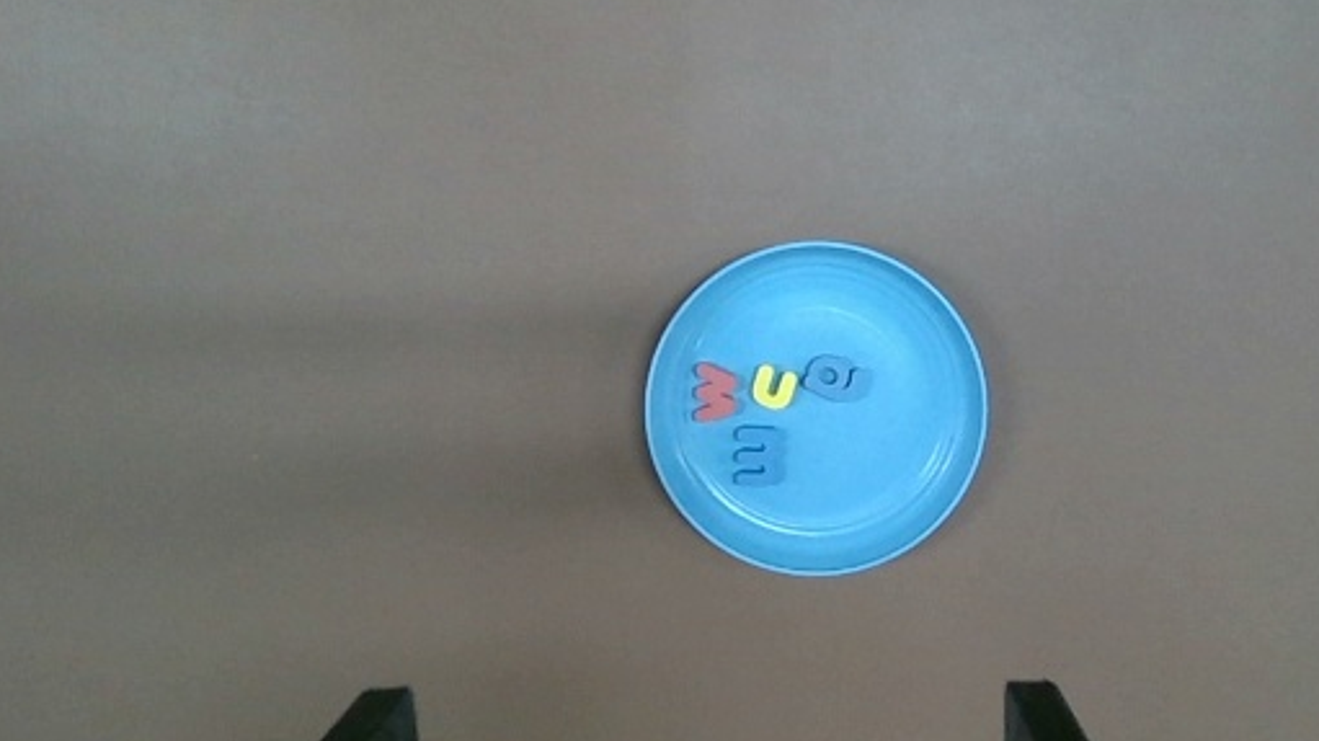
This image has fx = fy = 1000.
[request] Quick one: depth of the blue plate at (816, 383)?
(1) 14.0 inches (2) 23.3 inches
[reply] 2
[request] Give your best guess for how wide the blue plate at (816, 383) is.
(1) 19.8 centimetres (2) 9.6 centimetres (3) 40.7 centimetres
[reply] 1
